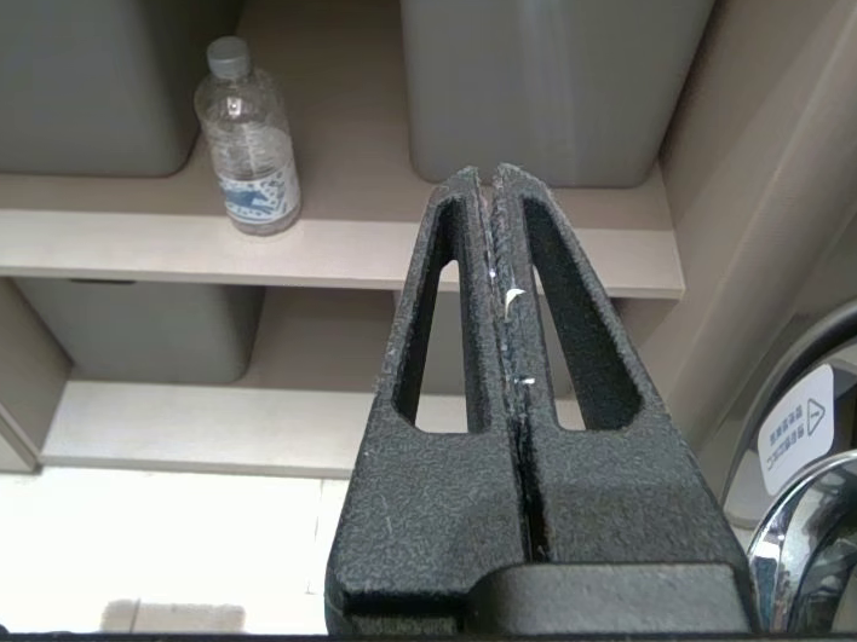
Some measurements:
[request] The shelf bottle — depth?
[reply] The shelf bottle sits about 65.0 cm away.
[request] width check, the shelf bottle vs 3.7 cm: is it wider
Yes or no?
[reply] yes
